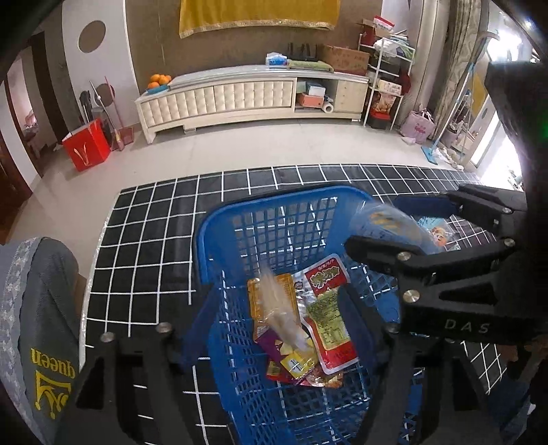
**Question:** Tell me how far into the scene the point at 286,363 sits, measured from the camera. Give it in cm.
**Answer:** 19.8 centimetres

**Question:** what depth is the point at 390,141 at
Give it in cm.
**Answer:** 138.6 centimetres

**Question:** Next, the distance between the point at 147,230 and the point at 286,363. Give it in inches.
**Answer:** 11.9 inches

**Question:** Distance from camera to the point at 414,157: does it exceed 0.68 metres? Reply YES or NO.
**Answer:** YES

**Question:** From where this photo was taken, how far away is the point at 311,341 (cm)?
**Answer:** 21.7 centimetres

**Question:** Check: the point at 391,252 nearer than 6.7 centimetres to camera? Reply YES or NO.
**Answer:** NO

